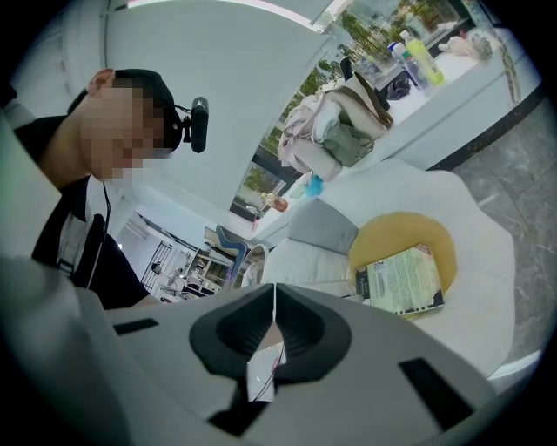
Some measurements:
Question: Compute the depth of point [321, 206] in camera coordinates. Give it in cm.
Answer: Around 62.1 centimeters

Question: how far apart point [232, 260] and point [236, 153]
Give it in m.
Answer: Around 2.217 meters

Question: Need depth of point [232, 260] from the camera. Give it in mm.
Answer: Around 2551 millimeters

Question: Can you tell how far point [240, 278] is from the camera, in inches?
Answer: Around 40.2 inches

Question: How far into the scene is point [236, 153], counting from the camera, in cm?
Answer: Around 86.3 centimeters

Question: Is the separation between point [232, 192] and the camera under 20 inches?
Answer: No

